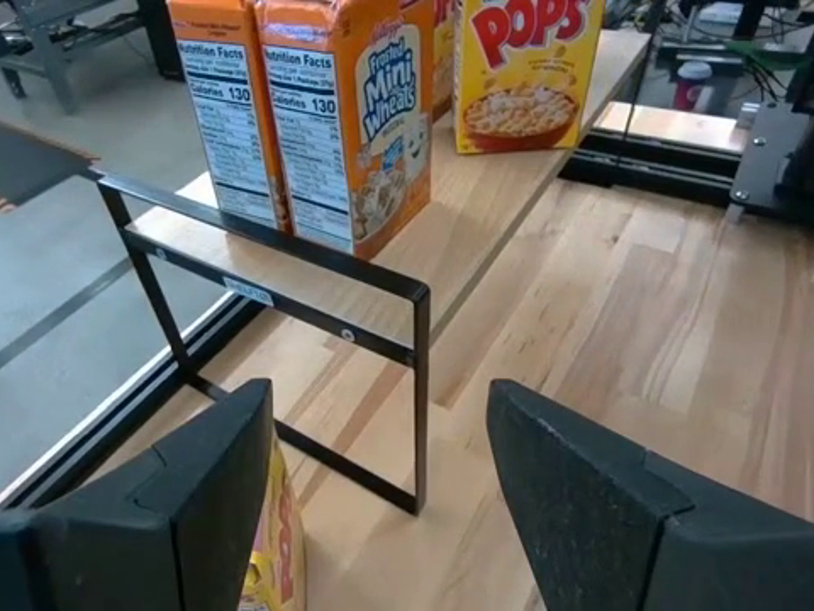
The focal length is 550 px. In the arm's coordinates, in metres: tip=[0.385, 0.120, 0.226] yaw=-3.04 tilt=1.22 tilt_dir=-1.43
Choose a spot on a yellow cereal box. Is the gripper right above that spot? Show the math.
Yellow cereal box: at (528, 39)
Going straight down, the gripper lands: below the picture
Gap right in the picture: about 0.094 m
Gap up in the picture: about 0.249 m
Picture right, in the arm's axes = (cos(yaw), sin(yaw)) = (cos(-3.04), sin(-3.04)) = (-0.995, -0.101)
Picture up, in the arm's axes = (-sin(yaw), cos(yaw)) = (0.101, -0.995)
Move = gap right * picture right + gap up * picture up = 0.094 * (-0.995, -0.101) + 0.249 * (0.101, -0.995) = (-0.068, -0.257) m
New position = tip + move = (0.385, 0.120) + (-0.068, -0.257) = (0.317, -0.137) m
Length of the move = sqrt((-0.068)^2 + (-0.257)^2) = 0.266 m
Lined up (within 0.02 m)? 0.266 >= 0.02, so no
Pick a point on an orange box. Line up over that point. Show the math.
Orange box: at (241, 117)
Going straight down, the gripper lands: below the picture
Gap right in the picture: about -0.053 m
Gap up in the picture: about 0.171 m
Picture right, in the arm's axes = (cos(yaw), sin(yaw)) = (cos(-3.04), sin(-3.04)) = (-0.995, -0.101)
Picture up, in the arm's axes = (-sin(yaw), cos(yaw)) = (0.101, -0.995)
Move = gap right * picture right + gap up * picture up = -0.053 * (-0.995, -0.101) + 0.171 * (0.101, -0.995) = (0.070, -0.165) m
New position = tip + move = (0.385, 0.120) + (0.070, -0.165) = (0.455, -0.045) m
Length of the move = sqrt(0.070^2 + (-0.165)^2) = 0.179 m
Already lined up (within 0.02 m)? 0.179 >= 0.02, so no
